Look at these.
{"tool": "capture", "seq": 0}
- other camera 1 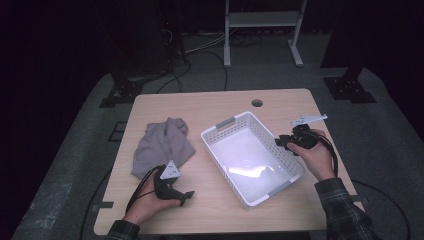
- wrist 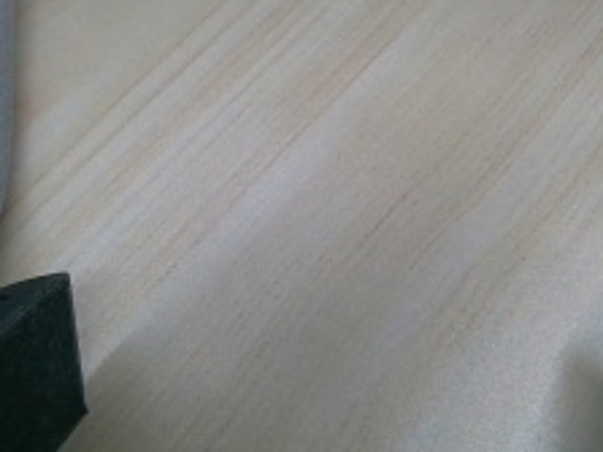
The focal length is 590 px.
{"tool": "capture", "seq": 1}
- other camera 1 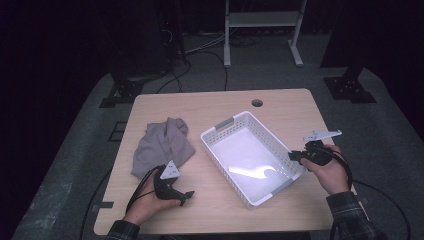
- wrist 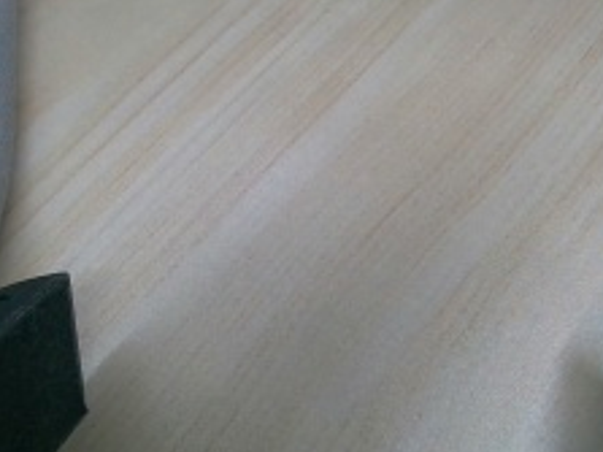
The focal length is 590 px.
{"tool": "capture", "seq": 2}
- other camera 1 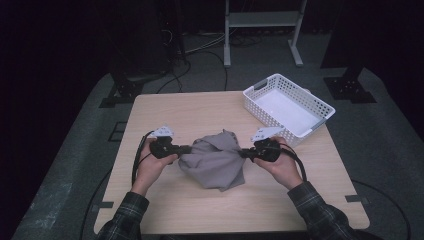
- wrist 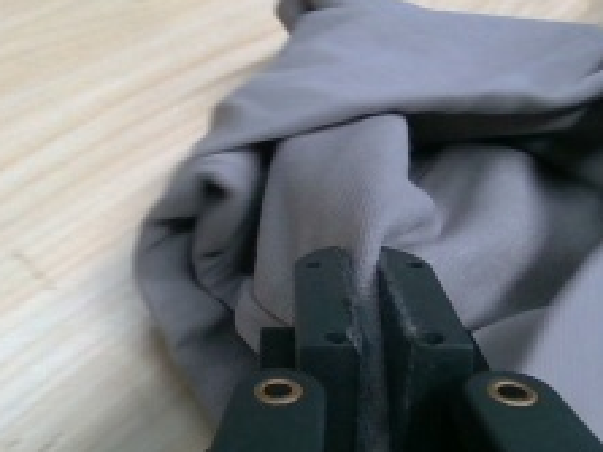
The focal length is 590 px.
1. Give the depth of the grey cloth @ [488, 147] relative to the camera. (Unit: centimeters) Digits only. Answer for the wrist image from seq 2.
17.7
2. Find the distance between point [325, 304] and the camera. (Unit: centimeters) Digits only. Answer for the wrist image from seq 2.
8.9
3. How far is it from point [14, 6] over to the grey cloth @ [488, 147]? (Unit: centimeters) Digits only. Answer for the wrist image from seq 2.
21.0
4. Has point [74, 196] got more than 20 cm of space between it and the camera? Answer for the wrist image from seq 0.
No.
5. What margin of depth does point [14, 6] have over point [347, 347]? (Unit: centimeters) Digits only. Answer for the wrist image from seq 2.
18.1
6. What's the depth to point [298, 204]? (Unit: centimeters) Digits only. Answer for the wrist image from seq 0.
11.6
